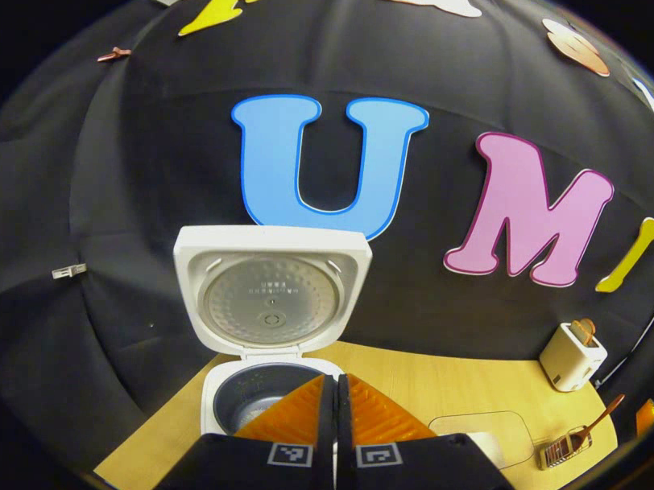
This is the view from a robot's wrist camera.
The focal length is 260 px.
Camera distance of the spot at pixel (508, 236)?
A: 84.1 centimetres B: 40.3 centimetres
B
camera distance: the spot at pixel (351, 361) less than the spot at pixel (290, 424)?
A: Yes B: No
B
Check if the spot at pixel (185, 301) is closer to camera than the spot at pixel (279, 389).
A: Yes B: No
A
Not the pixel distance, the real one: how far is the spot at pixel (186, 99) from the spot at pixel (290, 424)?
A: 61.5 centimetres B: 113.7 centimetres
A
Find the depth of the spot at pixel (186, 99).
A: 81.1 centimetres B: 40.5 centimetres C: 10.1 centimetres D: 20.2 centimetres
B
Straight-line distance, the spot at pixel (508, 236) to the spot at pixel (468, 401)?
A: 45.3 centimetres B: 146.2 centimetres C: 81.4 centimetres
A
